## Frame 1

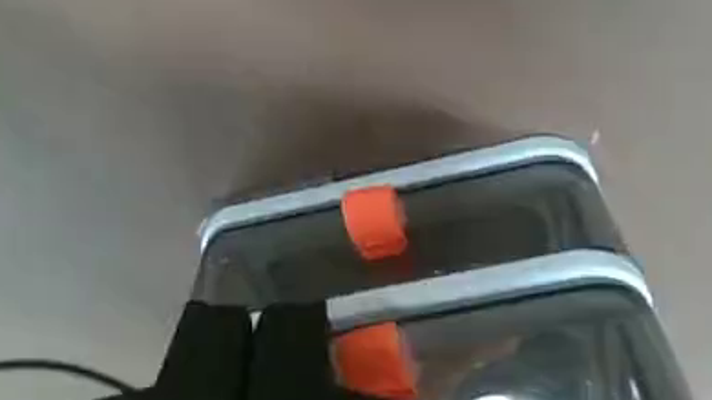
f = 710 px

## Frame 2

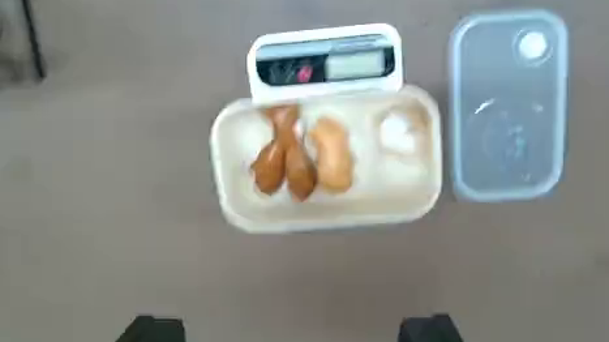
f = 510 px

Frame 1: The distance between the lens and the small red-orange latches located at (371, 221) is 19.7 centimeters.
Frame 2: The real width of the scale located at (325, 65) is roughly 6.2 centimeters.
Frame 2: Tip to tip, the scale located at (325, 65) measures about 15.2 centimeters.
